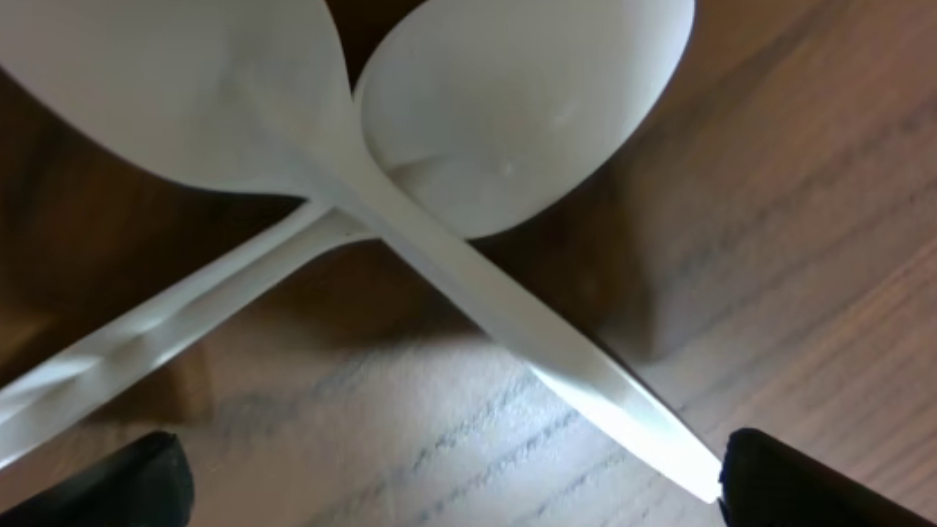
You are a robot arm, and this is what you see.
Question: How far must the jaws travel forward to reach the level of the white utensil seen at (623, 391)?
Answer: 2.2cm

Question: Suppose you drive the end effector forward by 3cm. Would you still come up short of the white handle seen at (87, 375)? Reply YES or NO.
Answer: NO

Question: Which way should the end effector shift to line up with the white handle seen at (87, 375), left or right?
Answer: Left

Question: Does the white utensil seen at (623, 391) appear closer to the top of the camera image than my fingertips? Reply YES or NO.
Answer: YES

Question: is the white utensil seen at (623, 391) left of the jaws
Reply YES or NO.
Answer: NO

